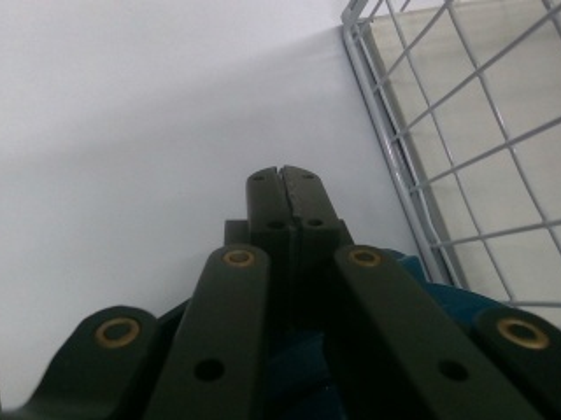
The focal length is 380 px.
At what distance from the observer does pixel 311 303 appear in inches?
3.49

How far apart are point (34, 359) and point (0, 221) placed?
0.177 feet

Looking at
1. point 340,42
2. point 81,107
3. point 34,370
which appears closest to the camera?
point 34,370

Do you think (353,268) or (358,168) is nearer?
(353,268)

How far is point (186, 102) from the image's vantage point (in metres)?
0.164

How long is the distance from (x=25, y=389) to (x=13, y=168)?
84 millimetres

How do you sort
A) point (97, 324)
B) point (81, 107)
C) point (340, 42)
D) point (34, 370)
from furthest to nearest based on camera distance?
point (340, 42), point (81, 107), point (34, 370), point (97, 324)

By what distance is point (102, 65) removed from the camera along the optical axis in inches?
6.26

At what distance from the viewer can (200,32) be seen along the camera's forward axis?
0.562 ft

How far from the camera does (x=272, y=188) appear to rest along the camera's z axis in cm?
10.5

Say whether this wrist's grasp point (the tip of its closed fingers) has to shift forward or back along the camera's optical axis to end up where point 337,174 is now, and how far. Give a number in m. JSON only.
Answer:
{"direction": "forward", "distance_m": 0.065}

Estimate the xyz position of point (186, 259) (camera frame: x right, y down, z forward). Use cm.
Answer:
(-3.8, 2.0, 15.1)

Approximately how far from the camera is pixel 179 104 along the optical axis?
163 millimetres

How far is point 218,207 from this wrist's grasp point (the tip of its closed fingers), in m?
0.056

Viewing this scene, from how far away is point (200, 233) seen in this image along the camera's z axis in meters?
0.155

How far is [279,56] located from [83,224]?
114 millimetres

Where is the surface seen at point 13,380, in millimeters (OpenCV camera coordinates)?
(-96, 62, 130)

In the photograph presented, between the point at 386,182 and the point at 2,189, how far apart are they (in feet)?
0.528

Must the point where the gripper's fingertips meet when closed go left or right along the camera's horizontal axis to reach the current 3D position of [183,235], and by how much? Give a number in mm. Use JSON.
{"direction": "left", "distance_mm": 37}

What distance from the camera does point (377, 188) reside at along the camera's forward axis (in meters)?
0.175

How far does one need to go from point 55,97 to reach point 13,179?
0.125 ft

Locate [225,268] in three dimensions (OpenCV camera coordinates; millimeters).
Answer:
(-11, 12, 74)

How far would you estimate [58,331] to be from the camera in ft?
0.445

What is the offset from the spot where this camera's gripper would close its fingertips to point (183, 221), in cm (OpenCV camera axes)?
(-3.7, 0.9, 4.6)

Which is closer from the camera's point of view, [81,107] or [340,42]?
[81,107]

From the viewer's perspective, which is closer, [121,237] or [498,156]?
[121,237]

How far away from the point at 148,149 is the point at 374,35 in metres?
0.115
